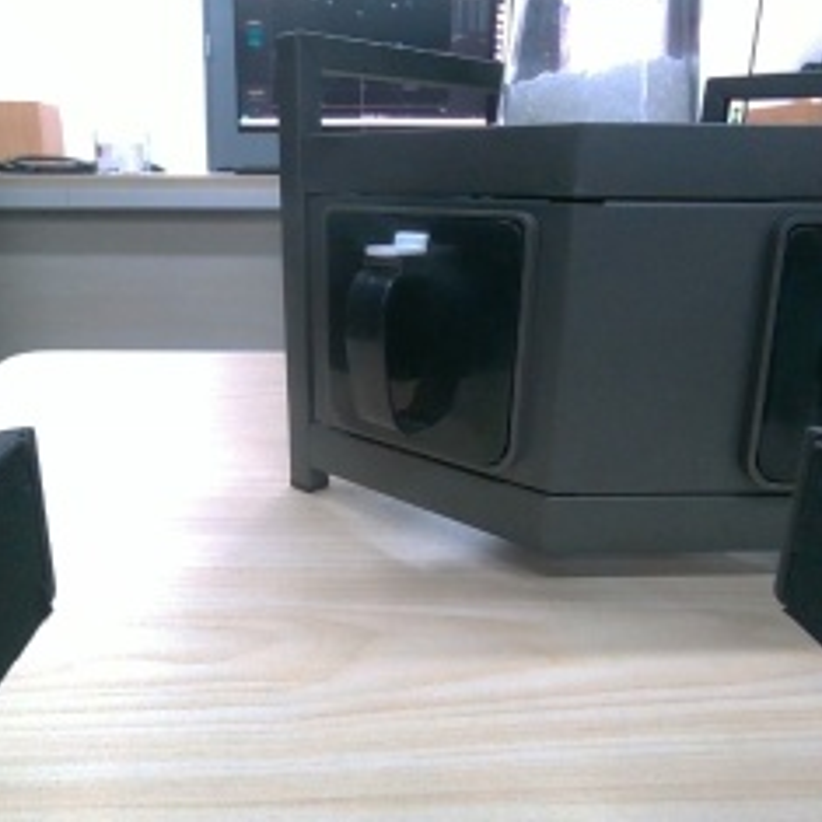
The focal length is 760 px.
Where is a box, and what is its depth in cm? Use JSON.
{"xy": [659, 351], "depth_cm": 25.7}
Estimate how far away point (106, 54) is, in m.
3.653
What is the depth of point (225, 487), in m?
0.372
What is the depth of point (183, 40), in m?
3.453
